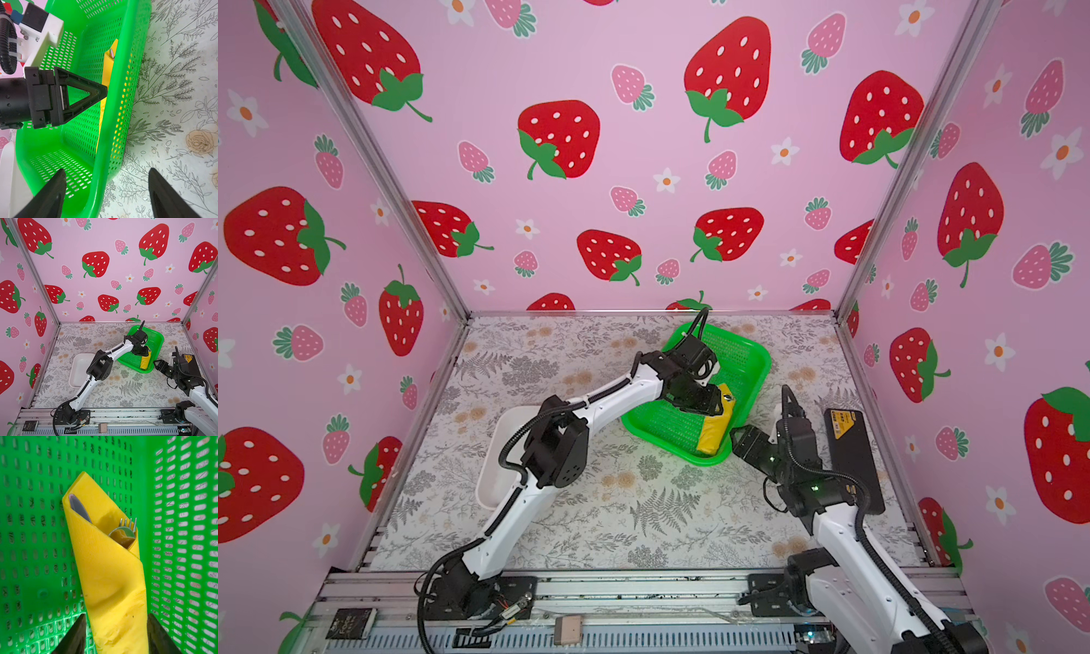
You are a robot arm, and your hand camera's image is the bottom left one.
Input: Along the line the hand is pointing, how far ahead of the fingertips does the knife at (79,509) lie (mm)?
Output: Approximately 36 mm
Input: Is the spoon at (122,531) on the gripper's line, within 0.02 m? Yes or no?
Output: No
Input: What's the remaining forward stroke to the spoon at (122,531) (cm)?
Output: Approximately 4.2 cm
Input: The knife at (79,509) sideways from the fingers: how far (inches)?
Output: Left 1.1 in
